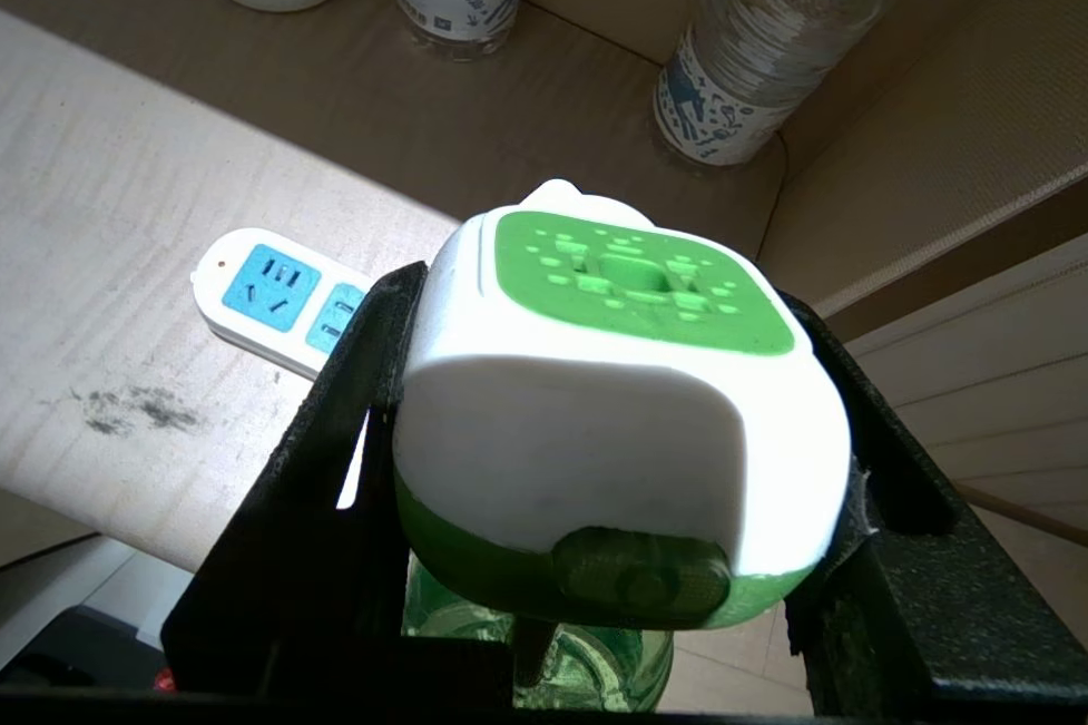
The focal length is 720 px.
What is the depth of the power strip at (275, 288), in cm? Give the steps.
Actual size ≈ 5.5 cm
Endpoints: (246, 348), (298, 244)
Apparent size = √((298 - 246)² + (348 - 244)²) = 116 px
Distance from the camera = focal length × actual size / apparent size = 720 × 5.5 / 116 = 34.1 cm
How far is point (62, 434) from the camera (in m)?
0.328
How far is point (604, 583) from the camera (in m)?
0.069
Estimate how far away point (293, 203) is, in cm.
37.9
